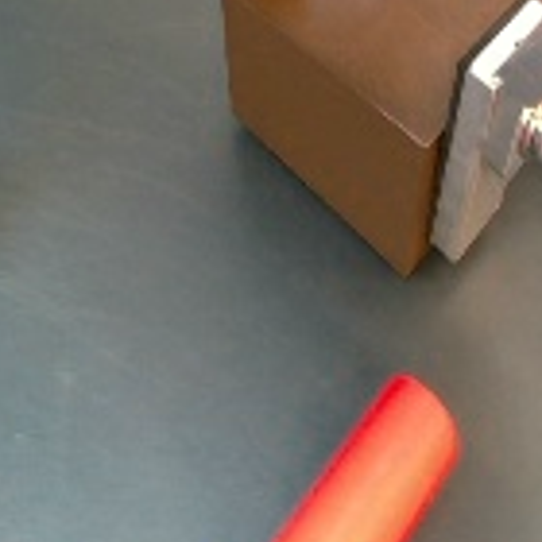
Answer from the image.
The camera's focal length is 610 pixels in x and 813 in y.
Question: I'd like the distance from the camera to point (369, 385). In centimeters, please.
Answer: 12.4 centimeters

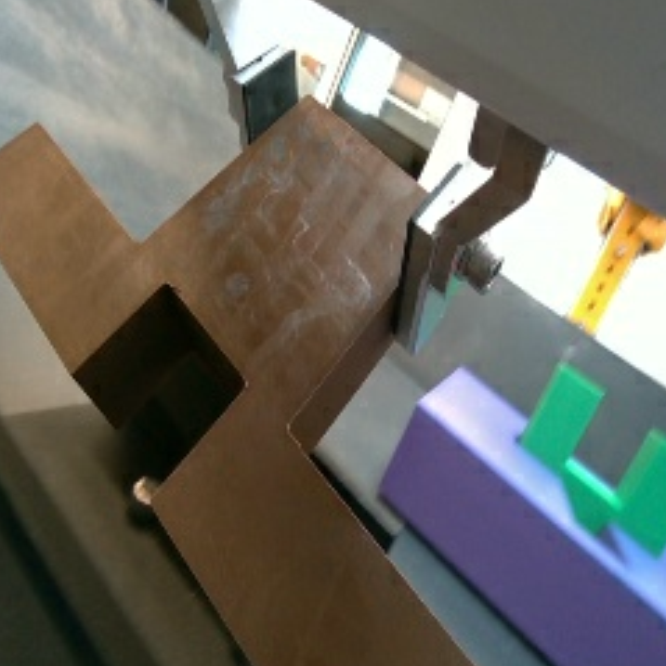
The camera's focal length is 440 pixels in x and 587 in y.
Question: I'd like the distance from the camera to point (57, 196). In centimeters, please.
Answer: 12.4 centimeters

